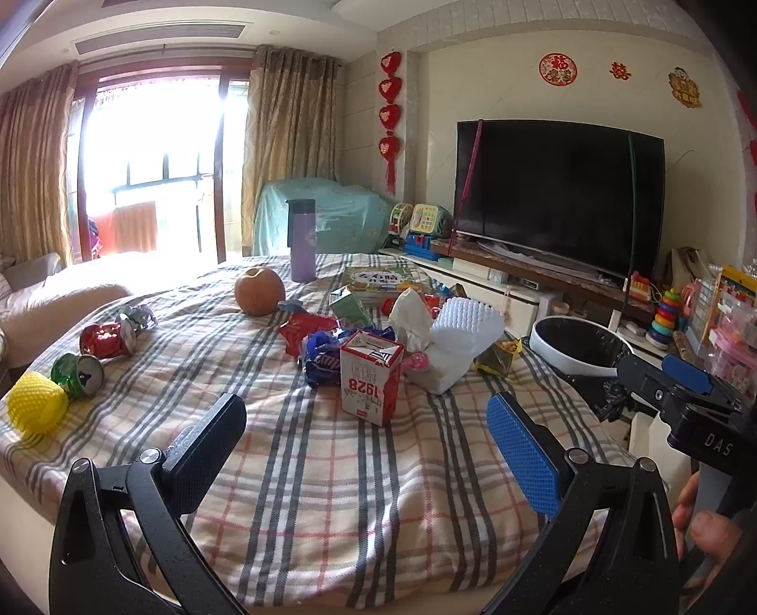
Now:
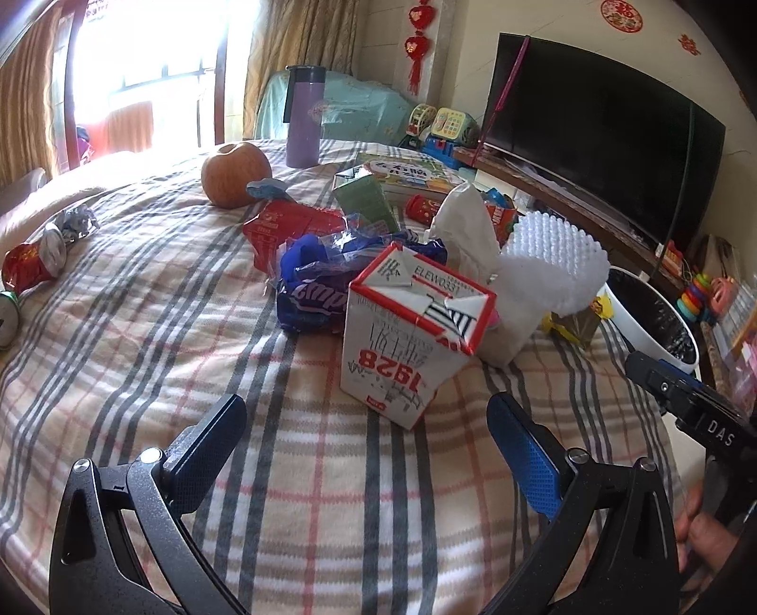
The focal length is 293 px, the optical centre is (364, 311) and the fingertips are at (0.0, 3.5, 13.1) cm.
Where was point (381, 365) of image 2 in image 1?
[359, 386]
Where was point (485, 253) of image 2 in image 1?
[423, 330]
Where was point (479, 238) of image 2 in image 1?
[419, 322]
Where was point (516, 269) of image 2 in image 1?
[442, 336]
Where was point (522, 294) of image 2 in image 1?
[448, 350]
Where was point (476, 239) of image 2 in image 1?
[417, 322]
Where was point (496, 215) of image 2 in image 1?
[441, 303]
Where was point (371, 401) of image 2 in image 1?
[359, 412]
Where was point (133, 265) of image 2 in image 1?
[200, 351]
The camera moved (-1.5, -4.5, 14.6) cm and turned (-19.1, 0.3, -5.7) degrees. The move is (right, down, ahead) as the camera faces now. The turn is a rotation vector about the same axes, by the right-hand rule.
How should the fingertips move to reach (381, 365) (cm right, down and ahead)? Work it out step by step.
In image 1: (359, 386)
Lens distortion: small
With the camera's turn undone = (359, 386) rotated by (19.1, -0.3, 5.7) degrees = (355, 286)
Shift in y = 286 − 365 = -79 px
Pixels from centre = 286 − 311 = -25 px
Depth = (focal length × move down − pixels from centre × move ahead) / shift = (293 × (-4.5) − (-25) × 14.6) / (-79) = (-1318.5 − (-365)) / (-79) = -953.5 / (-79) = 12.1 cm
Right of the camera = (x − centre x) × depth / focal length = (381 − 364) × 12.1 / 293 = 0.7 cm
Down from the camera = (y − centre y) × depth / focal length = (365 − 311) × 12.1 / 293 = 2.2 cm
From the fingertips = (right, down, depth) − fingertips = (0.7, 2.2, 12.1) − (0.0, 3.5, 13.1) = (0.7, -1.3, -1.0) cm
Between the fingers? maybe
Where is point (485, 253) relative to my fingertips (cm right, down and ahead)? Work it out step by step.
In image 1: (423, 330)
Lens distortion: too large to triangulate
Depth ≈ 20.9 cm
Right of the camera ≈ 9.4 cm
Down from the camera ≈ -4.5 cm
From the fingertips = (right, down, depth) − fingertips = (9.4, -4.5, 20.9) − (0.0, 3.5, 13.1) = (9.4, -8.0, 7.8) cm
Between the fingers? no
